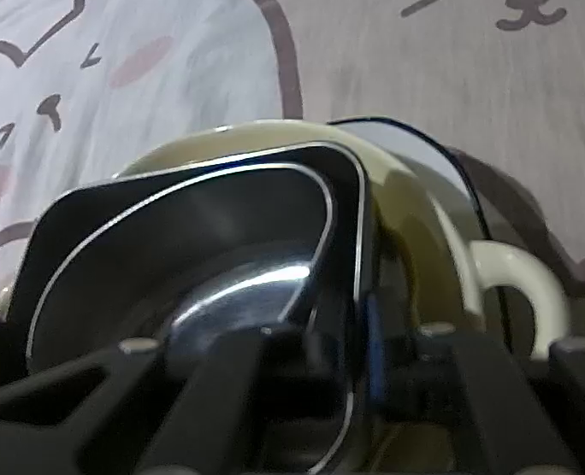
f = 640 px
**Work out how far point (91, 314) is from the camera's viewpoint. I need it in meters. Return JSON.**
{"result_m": 0.195}

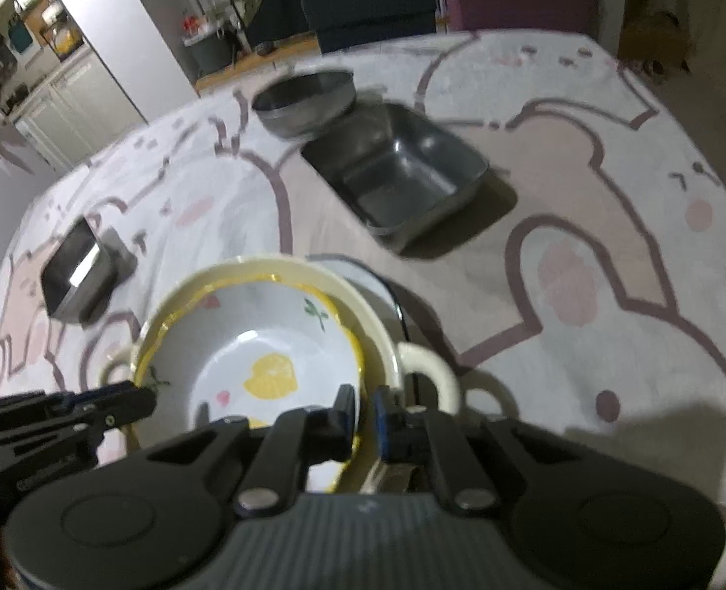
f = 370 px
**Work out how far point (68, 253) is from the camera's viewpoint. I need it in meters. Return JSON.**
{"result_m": 0.363}

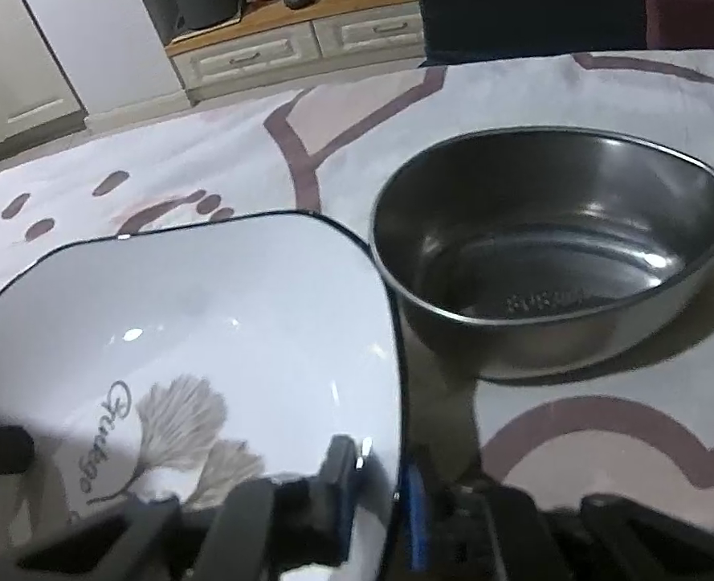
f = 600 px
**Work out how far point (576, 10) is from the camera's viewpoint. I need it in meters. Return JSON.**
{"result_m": 0.816}

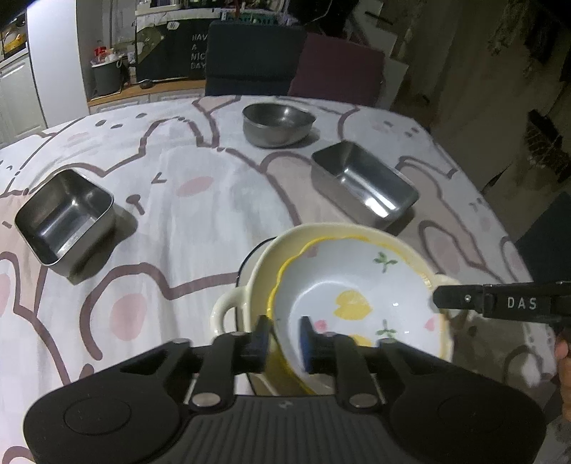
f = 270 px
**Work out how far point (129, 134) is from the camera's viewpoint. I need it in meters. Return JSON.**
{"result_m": 0.357}

